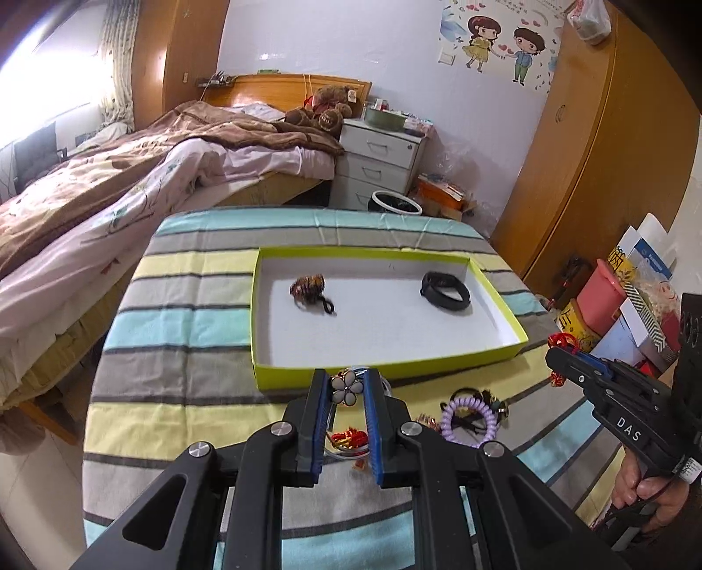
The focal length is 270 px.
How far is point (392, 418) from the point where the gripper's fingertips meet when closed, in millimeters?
51

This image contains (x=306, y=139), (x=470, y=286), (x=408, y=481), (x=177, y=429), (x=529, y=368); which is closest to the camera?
(x=408, y=481)

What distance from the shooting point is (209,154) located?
23.53 inches

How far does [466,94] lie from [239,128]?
4.220 ft

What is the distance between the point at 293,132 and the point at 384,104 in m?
0.702

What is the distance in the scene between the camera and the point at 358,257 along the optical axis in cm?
30.9

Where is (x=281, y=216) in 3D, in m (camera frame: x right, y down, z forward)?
(-0.101, -0.137, 0.384)

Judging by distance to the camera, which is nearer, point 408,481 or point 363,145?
point 408,481

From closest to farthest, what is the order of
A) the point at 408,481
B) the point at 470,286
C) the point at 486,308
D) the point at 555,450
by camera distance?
1. the point at 408,481
2. the point at 555,450
3. the point at 486,308
4. the point at 470,286

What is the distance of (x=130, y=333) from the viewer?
19.3 centimetres

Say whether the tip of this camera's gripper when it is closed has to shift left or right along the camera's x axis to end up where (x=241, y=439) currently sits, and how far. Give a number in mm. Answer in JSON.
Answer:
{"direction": "left", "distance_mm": 75}

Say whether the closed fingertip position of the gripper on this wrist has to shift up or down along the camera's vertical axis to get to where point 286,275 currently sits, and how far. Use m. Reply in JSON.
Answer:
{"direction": "up", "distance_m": 0.070}

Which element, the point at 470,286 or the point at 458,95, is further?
the point at 458,95

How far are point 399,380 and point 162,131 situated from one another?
2.038 metres

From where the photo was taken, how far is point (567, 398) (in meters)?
0.238

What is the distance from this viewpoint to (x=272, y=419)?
180 millimetres

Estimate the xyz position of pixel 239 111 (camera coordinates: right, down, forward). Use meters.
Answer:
(-0.739, -1.329, 1.366)

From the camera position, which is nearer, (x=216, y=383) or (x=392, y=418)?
(x=392, y=418)

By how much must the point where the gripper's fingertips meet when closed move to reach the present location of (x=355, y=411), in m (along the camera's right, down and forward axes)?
(0.006, 0.046, 0.069)

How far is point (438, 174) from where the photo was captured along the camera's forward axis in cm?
138.0

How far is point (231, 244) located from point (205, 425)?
235 millimetres

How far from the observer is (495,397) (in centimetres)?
21.2

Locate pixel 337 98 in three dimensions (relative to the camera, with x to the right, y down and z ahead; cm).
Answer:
(-5.9, -116.7, 117.7)

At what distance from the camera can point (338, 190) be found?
1.348 m

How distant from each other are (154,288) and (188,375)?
4.95 inches

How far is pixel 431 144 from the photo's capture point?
1.357 m

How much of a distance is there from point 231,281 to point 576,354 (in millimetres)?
337
